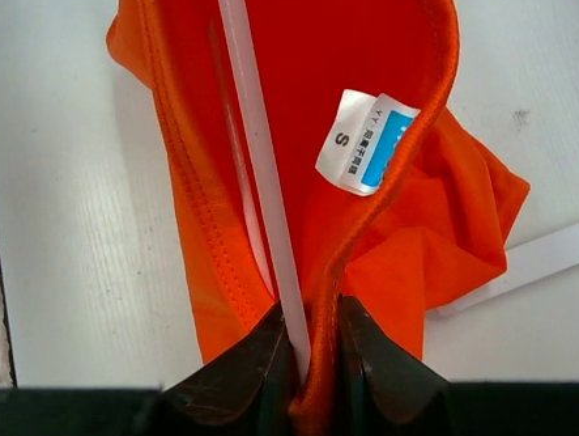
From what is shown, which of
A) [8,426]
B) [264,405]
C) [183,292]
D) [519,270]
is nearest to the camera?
[8,426]

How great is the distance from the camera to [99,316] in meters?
0.404

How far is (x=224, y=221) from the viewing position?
5.96 inches

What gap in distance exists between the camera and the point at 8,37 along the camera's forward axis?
1.508 ft

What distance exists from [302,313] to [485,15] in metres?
0.418

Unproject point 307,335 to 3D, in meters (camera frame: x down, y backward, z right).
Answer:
(0.026, -0.115, 0.004)

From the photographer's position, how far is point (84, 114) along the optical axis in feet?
1.446

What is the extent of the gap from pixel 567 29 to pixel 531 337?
0.267 m

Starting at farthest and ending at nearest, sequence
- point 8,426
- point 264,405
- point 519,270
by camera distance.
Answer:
point 519,270
point 264,405
point 8,426

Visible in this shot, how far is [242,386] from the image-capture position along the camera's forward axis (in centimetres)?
8.0

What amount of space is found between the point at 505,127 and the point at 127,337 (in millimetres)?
347

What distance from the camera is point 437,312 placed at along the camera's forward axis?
390mm

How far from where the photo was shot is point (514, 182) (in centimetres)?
38.9

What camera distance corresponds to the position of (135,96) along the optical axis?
442 millimetres

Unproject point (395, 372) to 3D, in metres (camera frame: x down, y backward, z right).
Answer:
(0.026, -0.085, 0.018)

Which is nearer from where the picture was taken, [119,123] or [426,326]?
[426,326]

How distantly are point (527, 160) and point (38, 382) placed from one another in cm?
42.3

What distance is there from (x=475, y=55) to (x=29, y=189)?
1.272 feet

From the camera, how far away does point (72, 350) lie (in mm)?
399

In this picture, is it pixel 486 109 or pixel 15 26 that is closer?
pixel 486 109

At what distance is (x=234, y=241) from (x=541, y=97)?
373mm

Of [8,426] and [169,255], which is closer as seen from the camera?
[8,426]

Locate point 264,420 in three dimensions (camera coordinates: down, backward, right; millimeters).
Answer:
(28, -70, -3)
